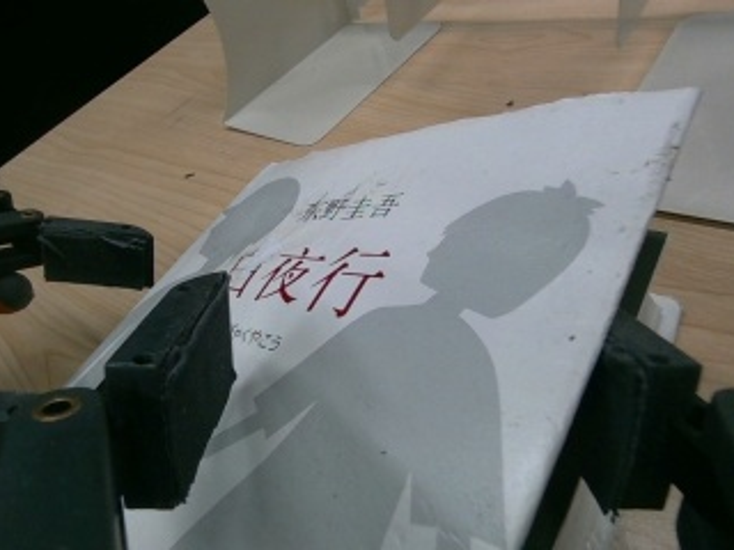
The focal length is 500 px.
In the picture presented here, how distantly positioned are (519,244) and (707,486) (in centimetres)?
4.3

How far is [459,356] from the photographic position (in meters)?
0.08

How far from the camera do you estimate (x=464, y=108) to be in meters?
0.25

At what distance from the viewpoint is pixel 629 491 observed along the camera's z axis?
0.227ft

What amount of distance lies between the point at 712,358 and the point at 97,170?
1.199 ft

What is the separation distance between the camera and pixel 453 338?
0.08m

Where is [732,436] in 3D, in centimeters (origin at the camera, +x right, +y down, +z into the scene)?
(4.1, 1.8, 5.8)

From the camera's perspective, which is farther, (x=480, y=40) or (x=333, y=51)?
(x=333, y=51)

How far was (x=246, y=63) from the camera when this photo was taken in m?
0.32

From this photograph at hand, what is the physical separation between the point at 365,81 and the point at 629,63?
0.14m

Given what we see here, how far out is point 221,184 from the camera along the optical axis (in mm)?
278

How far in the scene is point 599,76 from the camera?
0.23m

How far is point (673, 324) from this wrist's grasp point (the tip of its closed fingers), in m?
0.09

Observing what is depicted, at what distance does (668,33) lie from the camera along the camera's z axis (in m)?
0.24

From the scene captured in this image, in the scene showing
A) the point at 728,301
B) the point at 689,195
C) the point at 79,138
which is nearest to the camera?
the point at 728,301

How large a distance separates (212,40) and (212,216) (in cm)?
28.2

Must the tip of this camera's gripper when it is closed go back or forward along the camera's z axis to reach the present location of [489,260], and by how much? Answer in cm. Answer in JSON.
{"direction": "back", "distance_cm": 2.4}

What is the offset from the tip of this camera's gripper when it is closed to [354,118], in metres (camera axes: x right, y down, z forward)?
(-0.009, -0.094, 0.166)

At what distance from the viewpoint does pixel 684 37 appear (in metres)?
0.23

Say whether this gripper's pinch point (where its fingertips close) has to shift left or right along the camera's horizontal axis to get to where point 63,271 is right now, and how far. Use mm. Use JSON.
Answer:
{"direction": "left", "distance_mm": 114}

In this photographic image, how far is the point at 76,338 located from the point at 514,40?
27.7cm

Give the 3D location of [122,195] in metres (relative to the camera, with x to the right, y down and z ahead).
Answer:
(-0.156, -0.051, 0.308)

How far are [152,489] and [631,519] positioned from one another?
0.360 feet

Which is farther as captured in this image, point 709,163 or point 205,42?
point 205,42

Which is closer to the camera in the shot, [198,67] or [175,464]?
[175,464]

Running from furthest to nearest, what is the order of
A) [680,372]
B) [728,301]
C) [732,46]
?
[732,46] > [728,301] > [680,372]

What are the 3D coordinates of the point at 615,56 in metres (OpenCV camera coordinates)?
(0.117, -0.104, 0.242)
